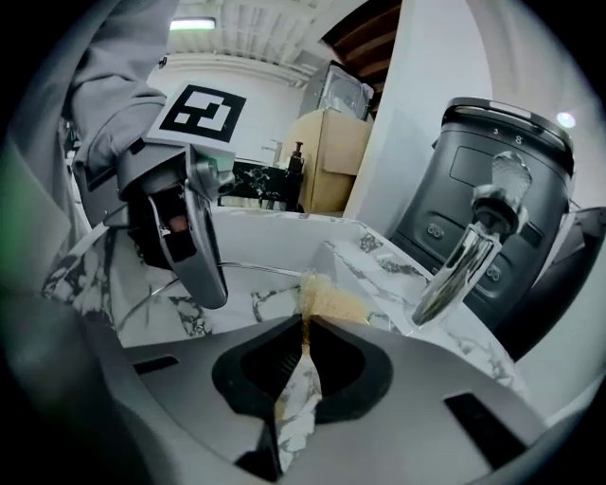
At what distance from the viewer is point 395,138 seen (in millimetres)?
490

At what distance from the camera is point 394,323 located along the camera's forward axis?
0.141 metres

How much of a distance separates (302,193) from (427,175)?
573 millimetres

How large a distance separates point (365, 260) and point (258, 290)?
219mm

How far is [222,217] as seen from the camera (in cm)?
17.5

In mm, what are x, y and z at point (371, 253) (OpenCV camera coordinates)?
(128, 16, 266)

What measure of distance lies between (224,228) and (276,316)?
179 mm

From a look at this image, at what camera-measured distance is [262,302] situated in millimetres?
265

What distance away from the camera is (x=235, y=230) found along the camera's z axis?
19.3 cm

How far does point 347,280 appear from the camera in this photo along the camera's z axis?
21.3 centimetres

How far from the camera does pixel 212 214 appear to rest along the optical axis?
0.168m

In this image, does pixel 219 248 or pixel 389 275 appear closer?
pixel 219 248

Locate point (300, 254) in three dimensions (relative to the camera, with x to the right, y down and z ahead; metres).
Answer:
(-0.011, 0.018, 0.274)

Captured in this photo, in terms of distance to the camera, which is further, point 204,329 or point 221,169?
point 204,329

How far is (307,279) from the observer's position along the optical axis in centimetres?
12.2

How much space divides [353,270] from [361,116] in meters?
1.823

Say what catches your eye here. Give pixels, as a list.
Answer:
- curved chrome tap (464, 256)
- dark grey appliance (492, 161)

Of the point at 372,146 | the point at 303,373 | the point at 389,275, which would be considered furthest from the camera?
the point at 372,146
